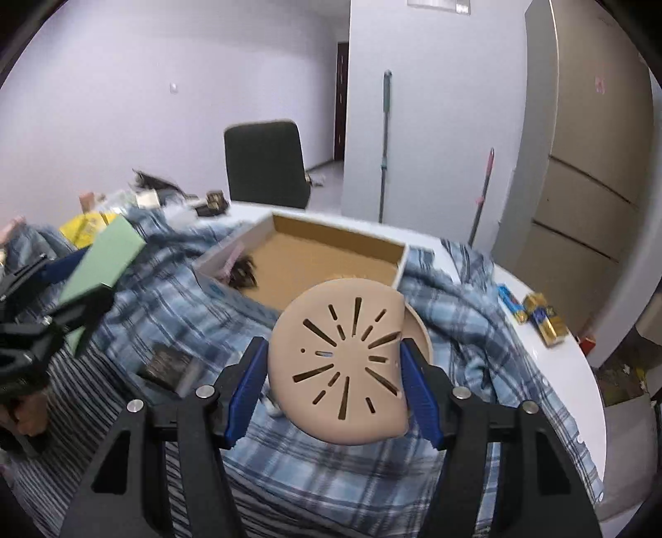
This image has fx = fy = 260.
**Question:** Camera-to-point at [150, 296] range? Round it.
**Answer:** 31 centimetres

**Question:** Is the black card seen at [168, 366] nearer the camera than the dark chair seen at [265, 162], or is it the reverse?
**Answer:** the black card

**Question:** Identify the one closer to the camera: the blue plaid shirt seen at [455, 315] or the open box seen at [323, 265].
**Answer:** the blue plaid shirt

**Question:** Could you figure out which of the point at [497, 217] and the point at [372, 451] is farther away?
**Answer:** the point at [497, 217]

**Question:** Is the point at [248, 184] farther from the camera than the point at [281, 471], or is it the other way around?
**Answer:** the point at [248, 184]

**Question:** Work out how much farther the point at [206, 375] lies from the camera than the point at [396, 431] does. Round it.
**Answer:** 13 centimetres

**Question:** What is the distance between the blue plaid shirt seen at [455, 315] and the point at [281, 471], measured point to point? Round it.
**Answer:** 23 centimetres

**Question:** how far away is the open box seen at [323, 265] from the point at [248, 184]
Round it.
**Answer:** 95 centimetres

